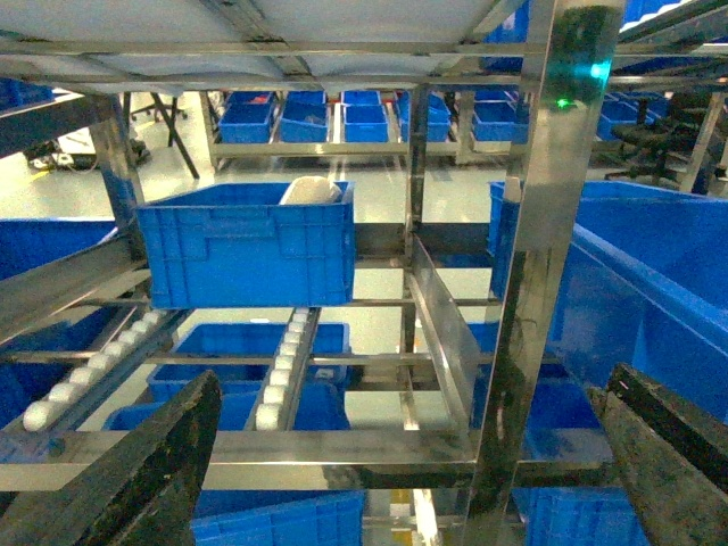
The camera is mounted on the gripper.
Prompt: please estimate depth for the spot at x=640, y=299
[A] 99 mm
[B] 190 mm
[C] 363 mm
[D] 694 mm
Response: [C] 363 mm

Prompt: the spot at x=254, y=463 further than 300 mm from cam
[A] Yes
[B] No
Response: [A] Yes

Prompt: Would you say the spot at x=675, y=33 lies more than 640 mm from where the camera is?
[A] No
[B] Yes
Response: [A] No

Prompt: How far do you reckon the spot at x=640, y=299 is from the spot at x=675, y=33?
[A] 298 mm
[B] 211 mm
Response: [A] 298 mm

Prompt: Distance from camera: which is greater, the spot at x=642, y=433 or the spot at x=683, y=336?
[A] the spot at x=683, y=336
[B] the spot at x=642, y=433
Response: [A] the spot at x=683, y=336

